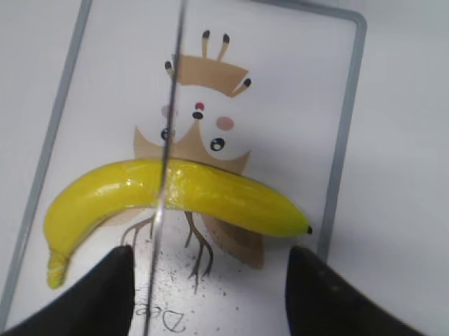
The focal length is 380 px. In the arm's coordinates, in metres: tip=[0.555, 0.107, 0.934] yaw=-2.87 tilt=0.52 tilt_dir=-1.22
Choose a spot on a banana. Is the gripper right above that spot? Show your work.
Banana: at (224, 197)
Going straight down, the gripper lands at: (215, 253)
Offset right in the image ~ 0.005 m
Offset up in the image ~ 0.037 m
Image right, in the arm's axes = (cos(yaw), sin(yaw)) = (cos(-2.87), sin(-2.87)) = (-0.963, -0.268)
Image up, in the arm's axes = (-sin(yaw), cos(yaw)) = (0.268, -0.963)
Move = offset right * image right + offset up * image up = 0.005 * (-0.963, -0.268) + 0.037 * (0.268, -0.963) = (0.005, -0.037) m
Goal = tip + move = (0.555, 0.107) + (0.005, -0.037) = (0.560, 0.070) m
Length of the move = sqrt(0.005**2 + (-0.037)**2) = 0.037 m
Lined up (within 0.02 m)? 0.037 >= 0.02, so no
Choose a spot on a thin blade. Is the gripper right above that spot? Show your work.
Thin blade: at (156, 233)
Going straight down, the gripper lands at: (215, 253)
Offset right in the image ~ -0.044 m
Offset up in the image ~ 0.013 m
Image right, in the arm's axes = (cos(yaw), sin(yaw)) = (cos(-2.87), sin(-2.87)) = (-0.963, -0.268)
Image up, in the arm's axes = (-sin(yaw), cos(yaw)) = (0.268, -0.963)
Move = offset right * image right + offset up * image up = -0.044 * (-0.963, -0.268) + 0.013 * (0.268, -0.963) = (0.046, -0.001) m
Goal = tip + move = (0.555, 0.107) + (0.046, -0.001) = (0.601, 0.106) m
Length of the move = sqrt(0.046**2 + (-0.001)**2) = 0.046 m
Lined up (within 0.02 m)? 0.046 >= 0.02, so no
